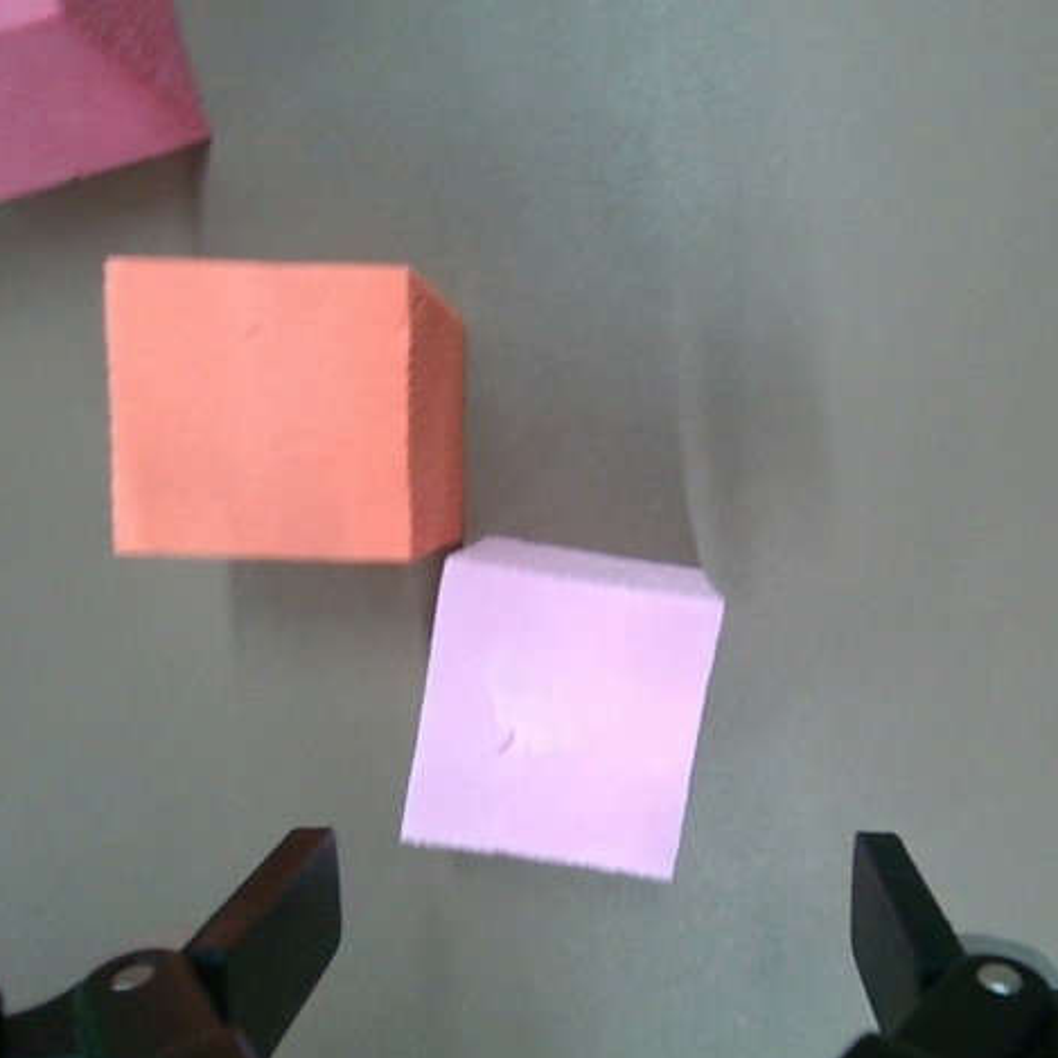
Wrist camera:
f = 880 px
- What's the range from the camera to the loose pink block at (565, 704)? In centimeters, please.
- About 18.5 centimetres
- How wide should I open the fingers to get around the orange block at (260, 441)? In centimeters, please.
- About 7.7 centimetres
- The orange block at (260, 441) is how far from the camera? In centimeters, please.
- About 17.8 centimetres
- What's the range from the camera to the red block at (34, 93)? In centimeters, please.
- About 19.0 centimetres
